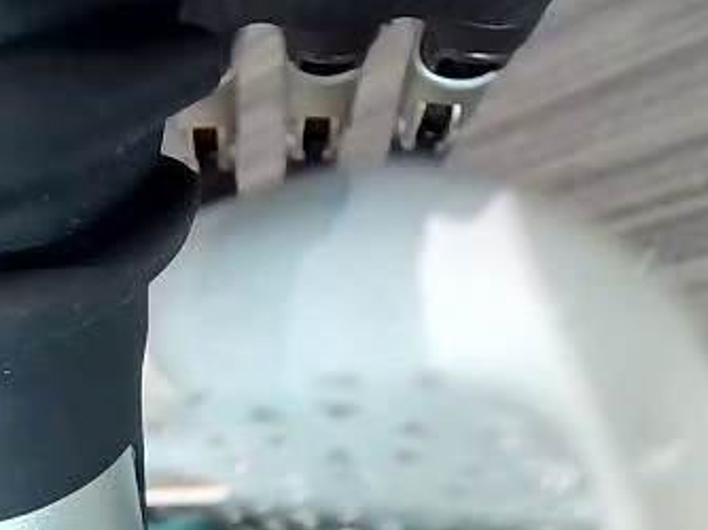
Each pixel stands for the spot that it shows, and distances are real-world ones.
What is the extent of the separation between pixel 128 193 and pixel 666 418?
9.2 cm

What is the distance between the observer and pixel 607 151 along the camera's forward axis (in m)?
0.718

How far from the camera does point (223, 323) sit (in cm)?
11.3

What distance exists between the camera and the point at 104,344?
0.060 m

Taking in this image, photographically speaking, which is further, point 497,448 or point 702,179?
point 702,179

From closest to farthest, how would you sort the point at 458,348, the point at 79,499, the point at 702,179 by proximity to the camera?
the point at 79,499 → the point at 458,348 → the point at 702,179

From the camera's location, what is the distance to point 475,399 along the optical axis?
0.110 meters

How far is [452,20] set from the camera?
0.078 meters

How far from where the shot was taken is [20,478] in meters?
0.064

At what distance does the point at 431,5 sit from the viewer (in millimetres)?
71

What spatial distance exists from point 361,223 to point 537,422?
0.049 metres

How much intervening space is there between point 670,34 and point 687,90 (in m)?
0.075

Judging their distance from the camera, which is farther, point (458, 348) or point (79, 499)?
point (458, 348)

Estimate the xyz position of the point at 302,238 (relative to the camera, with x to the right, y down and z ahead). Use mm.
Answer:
(-8, -4, 93)

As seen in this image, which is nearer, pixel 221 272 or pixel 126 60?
pixel 126 60

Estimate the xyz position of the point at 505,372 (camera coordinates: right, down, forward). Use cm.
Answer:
(2.5, 1.8, 10.8)

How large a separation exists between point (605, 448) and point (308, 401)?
0.049 m

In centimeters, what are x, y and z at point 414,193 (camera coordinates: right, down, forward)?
(0.8, -1.0, 8.9)

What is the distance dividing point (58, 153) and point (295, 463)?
0.109m

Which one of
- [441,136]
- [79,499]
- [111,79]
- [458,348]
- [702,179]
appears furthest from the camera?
[702,179]

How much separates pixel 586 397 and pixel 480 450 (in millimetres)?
21

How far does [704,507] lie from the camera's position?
9.4 cm

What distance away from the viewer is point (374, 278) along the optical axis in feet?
0.295
